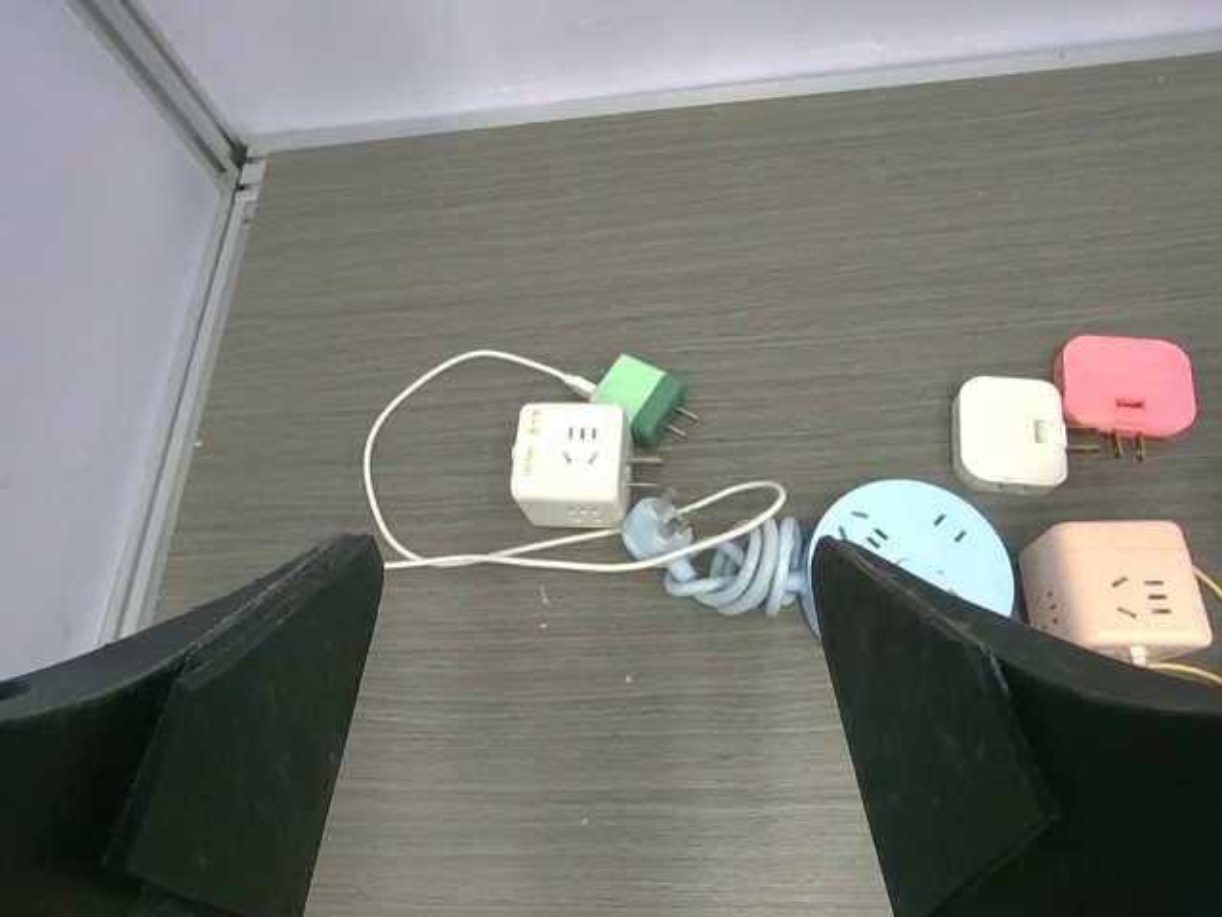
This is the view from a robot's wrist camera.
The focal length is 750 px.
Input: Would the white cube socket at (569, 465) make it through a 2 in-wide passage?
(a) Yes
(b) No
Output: b
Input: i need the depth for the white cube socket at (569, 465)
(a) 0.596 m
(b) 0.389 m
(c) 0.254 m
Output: b
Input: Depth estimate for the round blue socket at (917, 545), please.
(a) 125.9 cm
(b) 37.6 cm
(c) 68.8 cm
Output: b
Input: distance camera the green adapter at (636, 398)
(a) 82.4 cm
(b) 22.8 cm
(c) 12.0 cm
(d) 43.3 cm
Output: d
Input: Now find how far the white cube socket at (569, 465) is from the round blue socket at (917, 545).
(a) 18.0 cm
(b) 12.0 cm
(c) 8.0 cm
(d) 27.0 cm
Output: a
